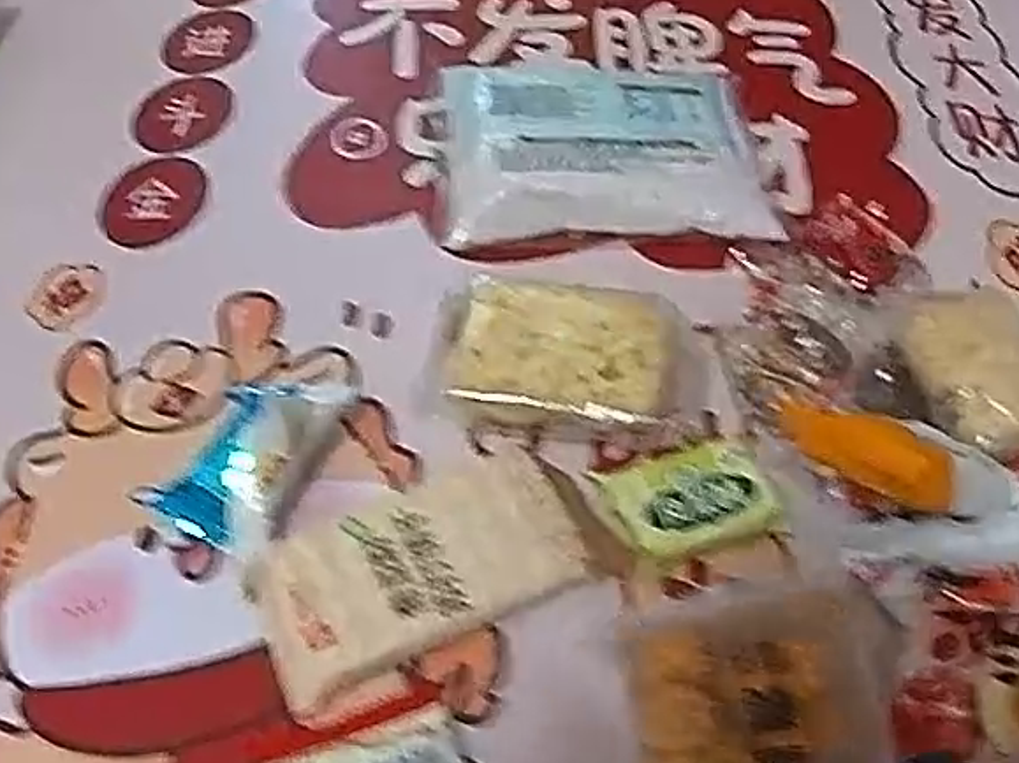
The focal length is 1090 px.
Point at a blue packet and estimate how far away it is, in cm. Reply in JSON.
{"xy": [275, 431], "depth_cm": 40.0}
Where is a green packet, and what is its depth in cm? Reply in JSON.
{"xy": [704, 494], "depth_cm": 38.9}
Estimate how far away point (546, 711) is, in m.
0.366
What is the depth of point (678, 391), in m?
0.417
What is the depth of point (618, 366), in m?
0.407
